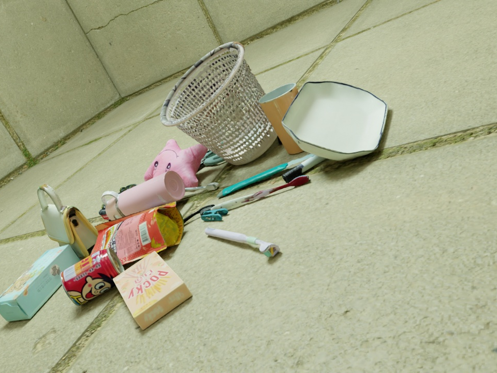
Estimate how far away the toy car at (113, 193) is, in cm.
115.8
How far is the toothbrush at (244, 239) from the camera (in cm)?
71.9
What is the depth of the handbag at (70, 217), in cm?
102.7
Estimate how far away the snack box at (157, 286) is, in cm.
71.7
